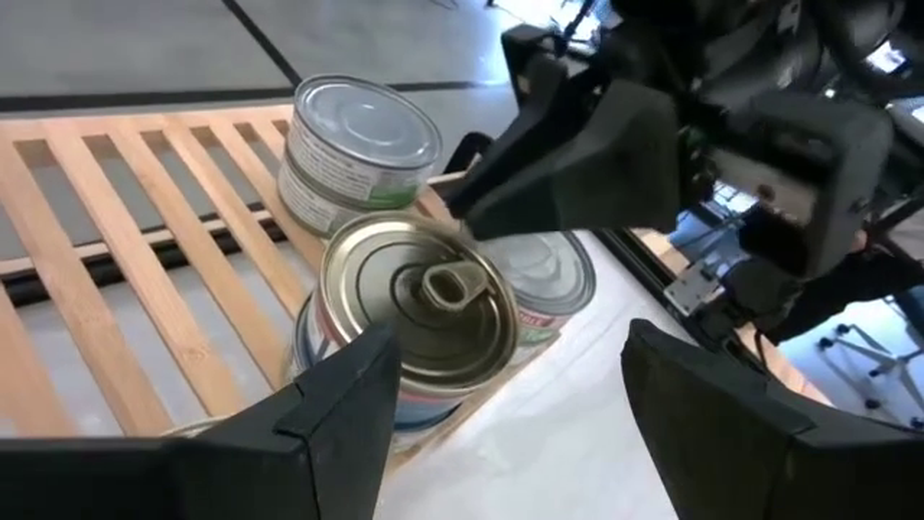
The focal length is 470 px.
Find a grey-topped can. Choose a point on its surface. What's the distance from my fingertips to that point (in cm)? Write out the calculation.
Where the fingertips would meet: at (509, 345), depth ≈ 11.0 cm
Grey-topped can: at (364, 143), depth ≈ 25.5 cm
Forward = object depth − fingertip depth = 25.5 − 11.0 = 14.5 cm
Right of the fingertips ≈ -6.6 cm
Down from the fingertips ≈ -8.5 cm
Distance = √(forward² + right² + down²) = √(14.5² + (-6.6)² + (-8.5)²) = 18.1 cm
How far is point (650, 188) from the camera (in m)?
0.174
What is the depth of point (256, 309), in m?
0.237
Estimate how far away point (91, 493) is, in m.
0.036
